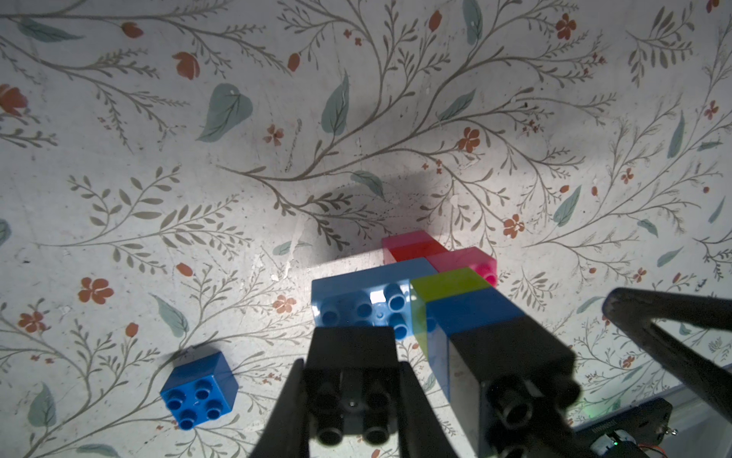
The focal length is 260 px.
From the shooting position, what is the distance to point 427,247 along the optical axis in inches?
6.12

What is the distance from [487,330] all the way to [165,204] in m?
0.170

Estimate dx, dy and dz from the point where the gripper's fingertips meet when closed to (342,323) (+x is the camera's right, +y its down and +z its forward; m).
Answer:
(-0.011, -0.009, 0.025)

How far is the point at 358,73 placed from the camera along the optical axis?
148mm

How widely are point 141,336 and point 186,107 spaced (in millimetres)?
133

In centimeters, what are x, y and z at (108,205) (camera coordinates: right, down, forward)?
(-13.8, -1.2, 13.7)

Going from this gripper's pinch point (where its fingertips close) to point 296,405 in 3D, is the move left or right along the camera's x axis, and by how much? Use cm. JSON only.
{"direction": "left", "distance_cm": 2.0}

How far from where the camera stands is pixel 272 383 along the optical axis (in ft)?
0.623

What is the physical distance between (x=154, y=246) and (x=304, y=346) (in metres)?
0.112

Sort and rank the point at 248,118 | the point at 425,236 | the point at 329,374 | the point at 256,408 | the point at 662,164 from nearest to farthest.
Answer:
1. the point at 329,374
2. the point at 248,118
3. the point at 425,236
4. the point at 256,408
5. the point at 662,164

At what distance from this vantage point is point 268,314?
0.572 feet

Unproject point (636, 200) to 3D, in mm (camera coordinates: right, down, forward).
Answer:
(237, -24, 224)

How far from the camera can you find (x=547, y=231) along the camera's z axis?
0.210 metres

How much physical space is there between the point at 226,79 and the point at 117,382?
0.618ft

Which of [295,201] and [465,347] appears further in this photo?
[295,201]

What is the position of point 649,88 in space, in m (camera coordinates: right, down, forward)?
(0.217, -0.101, 0.195)

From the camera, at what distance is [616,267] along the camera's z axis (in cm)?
24.1

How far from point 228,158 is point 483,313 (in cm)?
14.7

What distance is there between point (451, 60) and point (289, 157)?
11.3cm

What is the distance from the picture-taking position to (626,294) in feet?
0.382

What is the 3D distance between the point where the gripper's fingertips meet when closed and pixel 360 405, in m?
0.016

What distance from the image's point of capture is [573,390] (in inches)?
2.91

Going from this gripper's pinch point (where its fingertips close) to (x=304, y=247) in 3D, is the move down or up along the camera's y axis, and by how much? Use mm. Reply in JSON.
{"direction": "up", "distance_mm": 40}

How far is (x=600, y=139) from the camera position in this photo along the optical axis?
0.198 m

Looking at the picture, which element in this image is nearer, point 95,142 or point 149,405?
point 95,142

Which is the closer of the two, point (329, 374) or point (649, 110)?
point (329, 374)

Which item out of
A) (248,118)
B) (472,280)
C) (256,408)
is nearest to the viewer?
(472,280)
